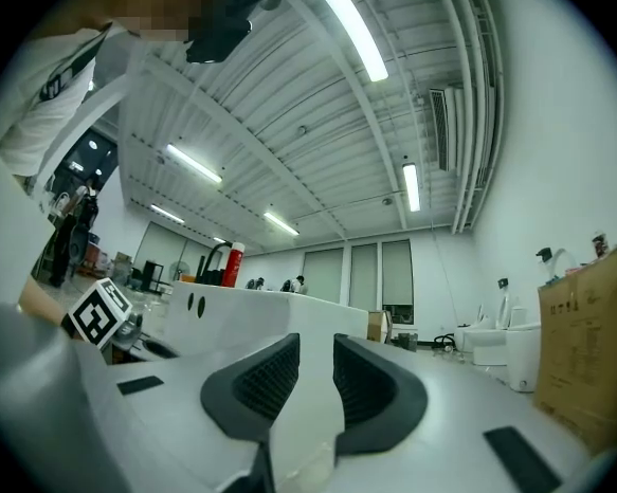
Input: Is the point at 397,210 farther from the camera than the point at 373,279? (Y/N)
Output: N
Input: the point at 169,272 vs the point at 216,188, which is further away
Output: the point at 169,272
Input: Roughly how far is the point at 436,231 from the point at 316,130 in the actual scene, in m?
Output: 3.58 m
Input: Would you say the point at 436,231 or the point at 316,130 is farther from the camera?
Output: the point at 436,231
